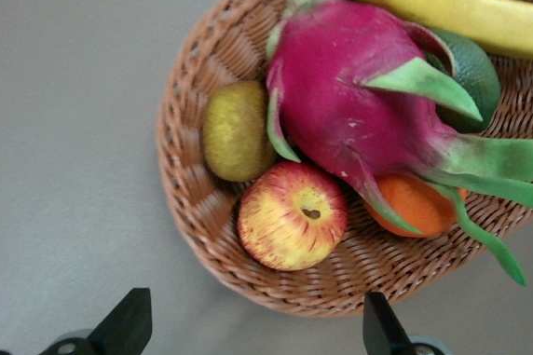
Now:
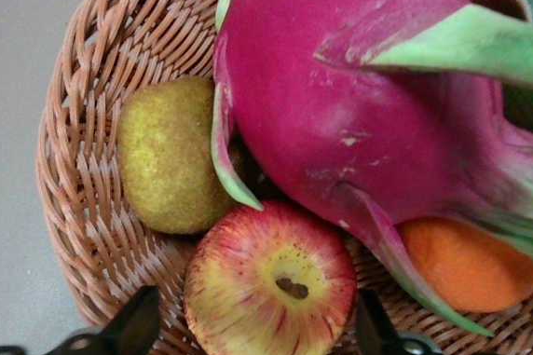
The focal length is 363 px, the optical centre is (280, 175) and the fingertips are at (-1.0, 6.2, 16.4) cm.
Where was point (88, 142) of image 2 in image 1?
[186, 119]
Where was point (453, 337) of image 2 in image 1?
[404, 257]
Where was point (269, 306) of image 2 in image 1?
[299, 219]
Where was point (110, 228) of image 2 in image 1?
[194, 174]
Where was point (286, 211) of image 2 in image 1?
[308, 168]
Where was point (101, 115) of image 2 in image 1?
[193, 102]
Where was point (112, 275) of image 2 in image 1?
[196, 203]
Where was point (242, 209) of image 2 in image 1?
[282, 165]
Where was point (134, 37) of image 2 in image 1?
[217, 54]
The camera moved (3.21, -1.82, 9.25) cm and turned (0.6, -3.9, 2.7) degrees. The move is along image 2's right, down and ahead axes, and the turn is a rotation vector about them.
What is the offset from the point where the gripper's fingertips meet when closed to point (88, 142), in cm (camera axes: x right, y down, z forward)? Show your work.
Same point in image 1: (186, 119)
Lens distortion: small
Corrected for the turn = (186, 119) rotated by (-0.6, 3.9, -2.7) degrees = (210, 128)
Parallax in x = 210 - 88 = 122 px
Pixels from centre = 210 - 280 = -70 px
Depth = (focal length * move right - pixels from centre * move ahead) / parallax = (363 * 3.21 - (-70) * 9.25) / 122 = (1165.23 - (-647.5)) / 122 = 1812.73 / 122 = 14.9 cm
Right of the camera = (x - centre x) * depth / focal length = (88 - 280) * 14.9 / 363 = -7.9 cm
Down from the camera = (y - centre y) * depth / focal length = (142 - 175) * 14.9 / 363 = -1.4 cm
From the fingertips = (right, down, depth) - fingertips = (-7.9, -1.4, 14.9) - (-1.0, 6.2, 16.4) = (-6.9, -7.6, -1.5) cm
Would closing now pinch that exact spot? no
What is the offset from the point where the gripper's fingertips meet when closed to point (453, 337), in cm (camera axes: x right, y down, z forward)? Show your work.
Same point in image 1: (404, 257)
Lens distortion: small
Corrected for the turn = (404, 257) rotated by (-0.6, 3.9, -2.7) degrees = (437, 257)
Parallax in y = 257 - 337 = -80 px
Pixels from centre = 257 - 175 = 82 px
Depth = (focal length * move down - pixels from centre * move ahead) / parallax = (363 * (-1.82) - 82 * 9.25) / (-80) = (-660.66 - 758.5) / (-80) = -1419.16 / (-80) = 17.7 cm
Right of the camera ≈ 8.6 cm
Down from the camera ≈ 8.1 cm
From the fingertips = (right, down, depth) - fingertips = (8.6, 8.1, 17.7) - (-1.0, 6.2, 16.4) = (9.6, 1.9, 1.3) cm
Would closing now pinch that exact spot? no
